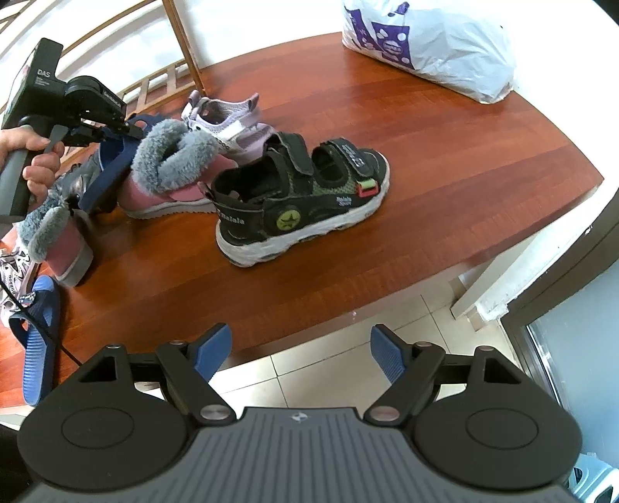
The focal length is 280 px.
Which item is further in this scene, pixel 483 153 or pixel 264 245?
pixel 483 153

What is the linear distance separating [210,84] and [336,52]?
0.965ft

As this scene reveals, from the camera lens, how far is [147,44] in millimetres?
481

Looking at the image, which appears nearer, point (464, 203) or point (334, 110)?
point (464, 203)

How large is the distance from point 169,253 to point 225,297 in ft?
0.324

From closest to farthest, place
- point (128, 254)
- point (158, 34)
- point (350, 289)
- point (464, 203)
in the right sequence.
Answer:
point (350, 289) → point (464, 203) → point (128, 254) → point (158, 34)

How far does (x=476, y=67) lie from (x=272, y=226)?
0.437 metres

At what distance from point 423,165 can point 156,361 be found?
0.347m

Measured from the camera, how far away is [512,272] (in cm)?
64.1

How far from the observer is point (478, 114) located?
1.216 ft

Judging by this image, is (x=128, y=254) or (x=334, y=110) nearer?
(x=128, y=254)

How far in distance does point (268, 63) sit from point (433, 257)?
0.561 meters

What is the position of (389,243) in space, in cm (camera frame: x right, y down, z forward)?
(8.7, -1.5, 27.6)

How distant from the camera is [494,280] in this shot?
2.264ft

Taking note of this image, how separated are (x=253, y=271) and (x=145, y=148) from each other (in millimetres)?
171

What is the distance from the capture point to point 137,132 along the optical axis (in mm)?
289

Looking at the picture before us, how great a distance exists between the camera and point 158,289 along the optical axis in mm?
289

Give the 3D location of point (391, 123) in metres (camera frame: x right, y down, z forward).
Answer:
(0.131, -0.197, 0.372)

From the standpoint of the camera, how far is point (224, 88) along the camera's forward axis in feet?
1.659

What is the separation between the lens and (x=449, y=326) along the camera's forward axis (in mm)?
966

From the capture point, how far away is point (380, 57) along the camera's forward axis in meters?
0.443

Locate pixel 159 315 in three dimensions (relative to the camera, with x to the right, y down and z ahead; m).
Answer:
(-0.150, 0.059, 0.273)

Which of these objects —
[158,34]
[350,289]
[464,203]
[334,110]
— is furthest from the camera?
[158,34]
